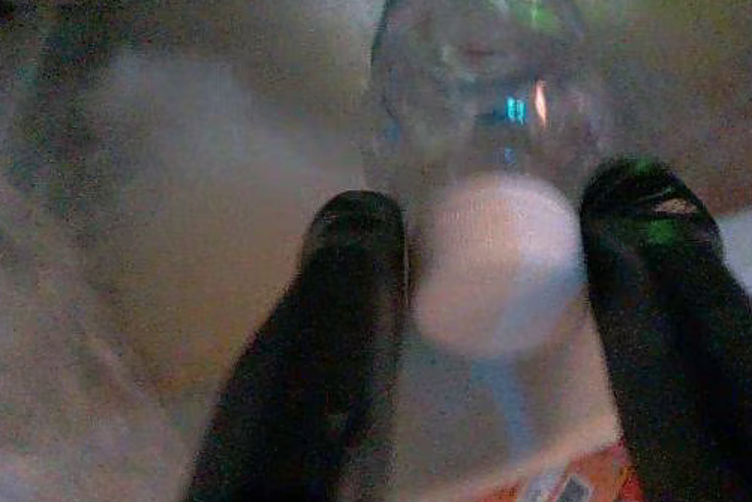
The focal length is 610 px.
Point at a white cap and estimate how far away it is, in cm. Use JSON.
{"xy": [499, 291], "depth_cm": 9.0}
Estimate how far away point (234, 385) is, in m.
0.063
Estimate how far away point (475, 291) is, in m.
0.090
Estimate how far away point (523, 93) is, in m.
0.120
